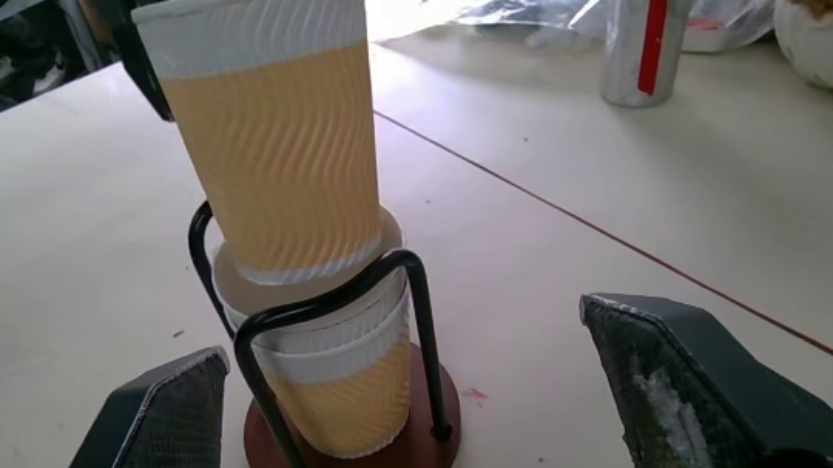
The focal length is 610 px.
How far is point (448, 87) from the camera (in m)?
0.513
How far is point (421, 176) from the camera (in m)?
0.423
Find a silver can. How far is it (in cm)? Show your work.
Position in the image: (644, 23)
Edge pixels: (608, 20), (686, 27)
Apparent size = √((686 − 608)² + (27 − 20)²) = 78 px
Actual size ≈ 5.1 cm
Depth = focal length × actual size / apparent size = 610 × 5.1 / 78 = 39.9 cm
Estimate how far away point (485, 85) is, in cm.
50.6
